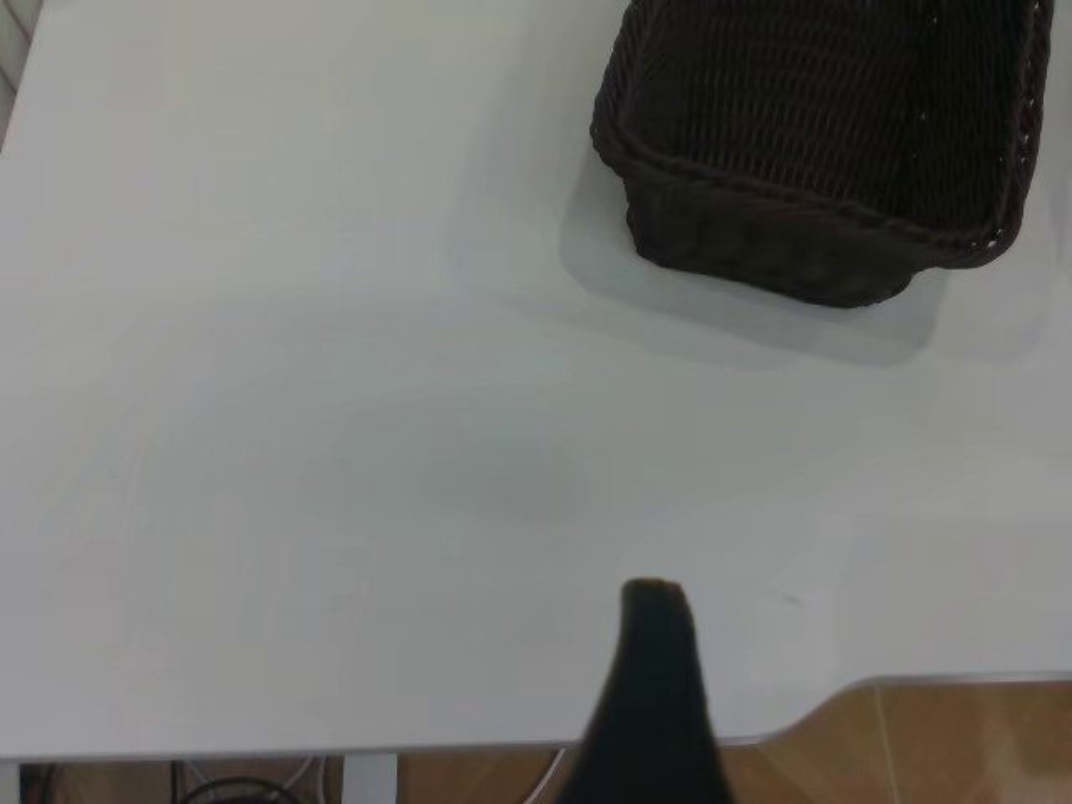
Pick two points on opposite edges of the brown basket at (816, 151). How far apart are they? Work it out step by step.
Real span ≈ 19.7 cm
Opposite edges: (600, 153), (1035, 153)
Span in pixels = 1035 − 600 = 435 px
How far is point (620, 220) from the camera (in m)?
0.567
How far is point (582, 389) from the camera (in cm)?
52.2
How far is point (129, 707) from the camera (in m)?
0.448
